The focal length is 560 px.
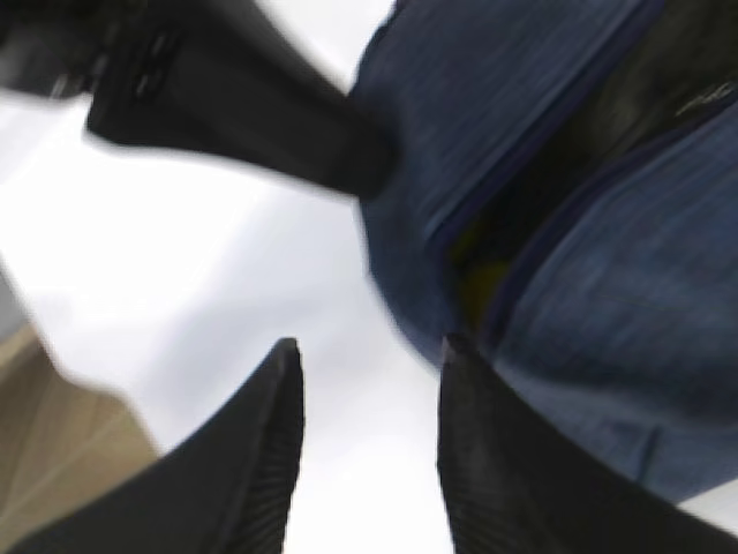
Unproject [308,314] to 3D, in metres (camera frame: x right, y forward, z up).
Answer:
(-0.039, 0.350, -0.036)

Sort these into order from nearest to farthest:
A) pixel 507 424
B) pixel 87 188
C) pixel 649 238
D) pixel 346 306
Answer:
pixel 507 424 < pixel 649 238 < pixel 346 306 < pixel 87 188

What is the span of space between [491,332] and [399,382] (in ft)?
0.535

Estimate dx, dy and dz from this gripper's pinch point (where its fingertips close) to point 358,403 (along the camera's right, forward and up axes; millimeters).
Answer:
(-6, 187, -54)

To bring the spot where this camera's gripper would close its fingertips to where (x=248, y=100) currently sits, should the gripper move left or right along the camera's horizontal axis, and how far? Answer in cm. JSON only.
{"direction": "left", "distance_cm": 3.2}

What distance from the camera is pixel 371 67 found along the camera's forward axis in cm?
16.7

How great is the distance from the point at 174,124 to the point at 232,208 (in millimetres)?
272

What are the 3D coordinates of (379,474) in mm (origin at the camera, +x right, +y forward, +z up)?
(4, 284, -109)

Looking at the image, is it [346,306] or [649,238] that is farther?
[346,306]

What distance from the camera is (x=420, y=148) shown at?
0.159 meters

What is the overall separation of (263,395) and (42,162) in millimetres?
545

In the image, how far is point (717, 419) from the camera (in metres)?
0.127

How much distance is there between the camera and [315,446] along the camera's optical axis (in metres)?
0.303

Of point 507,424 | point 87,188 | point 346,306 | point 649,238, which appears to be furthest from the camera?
point 87,188

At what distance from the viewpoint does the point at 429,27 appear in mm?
159

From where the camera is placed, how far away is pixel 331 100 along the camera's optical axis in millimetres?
158

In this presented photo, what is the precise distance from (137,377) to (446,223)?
11.11 inches

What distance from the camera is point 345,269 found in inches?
14.16

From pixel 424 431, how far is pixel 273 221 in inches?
7.39

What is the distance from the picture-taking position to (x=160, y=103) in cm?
14.9

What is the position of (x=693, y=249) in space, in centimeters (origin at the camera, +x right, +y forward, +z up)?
(6.6, 11.7, 0.1)

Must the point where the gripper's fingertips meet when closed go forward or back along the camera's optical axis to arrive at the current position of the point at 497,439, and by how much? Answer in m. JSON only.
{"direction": "back", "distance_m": 0.042}

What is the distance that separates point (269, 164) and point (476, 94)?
0.202 ft

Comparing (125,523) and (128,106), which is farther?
(128,106)

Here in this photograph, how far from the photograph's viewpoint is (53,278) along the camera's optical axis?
1.439ft

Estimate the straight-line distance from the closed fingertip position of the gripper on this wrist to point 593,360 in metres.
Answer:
0.057
